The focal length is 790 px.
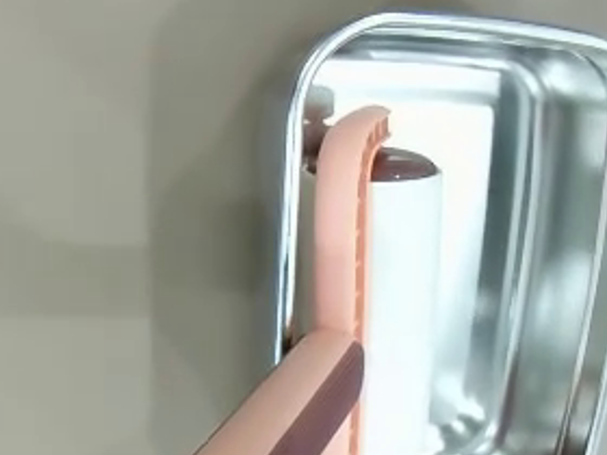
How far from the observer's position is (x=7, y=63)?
0.226 m

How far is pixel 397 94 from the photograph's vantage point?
10.74 inches

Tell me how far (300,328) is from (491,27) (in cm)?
10.3

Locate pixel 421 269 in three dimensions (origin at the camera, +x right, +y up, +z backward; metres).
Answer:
(0.036, -0.012, -0.240)

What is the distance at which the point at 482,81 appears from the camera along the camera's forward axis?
0.923 feet

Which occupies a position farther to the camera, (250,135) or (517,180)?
(517,180)

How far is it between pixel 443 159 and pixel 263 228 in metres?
0.072

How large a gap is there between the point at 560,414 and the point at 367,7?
0.164 m

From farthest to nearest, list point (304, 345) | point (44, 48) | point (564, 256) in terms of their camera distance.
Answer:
1. point (564, 256)
2. point (44, 48)
3. point (304, 345)

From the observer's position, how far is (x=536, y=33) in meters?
0.223

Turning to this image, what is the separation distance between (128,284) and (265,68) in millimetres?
84

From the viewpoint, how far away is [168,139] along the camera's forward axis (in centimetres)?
24.9

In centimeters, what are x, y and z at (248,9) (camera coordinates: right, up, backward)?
(-1.6, 7.0, -24.8)

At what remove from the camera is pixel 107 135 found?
0.793 feet

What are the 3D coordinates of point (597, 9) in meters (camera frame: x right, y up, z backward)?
(0.118, 0.087, -0.293)

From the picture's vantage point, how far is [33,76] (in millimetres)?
230

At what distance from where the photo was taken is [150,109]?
0.245m

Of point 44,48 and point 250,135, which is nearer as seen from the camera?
point 44,48

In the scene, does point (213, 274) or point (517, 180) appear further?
point (517, 180)

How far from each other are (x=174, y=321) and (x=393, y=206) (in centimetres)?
8.7

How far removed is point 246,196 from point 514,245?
11.0 cm

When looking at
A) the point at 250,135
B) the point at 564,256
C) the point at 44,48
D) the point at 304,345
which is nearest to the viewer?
the point at 304,345

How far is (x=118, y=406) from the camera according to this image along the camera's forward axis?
264mm
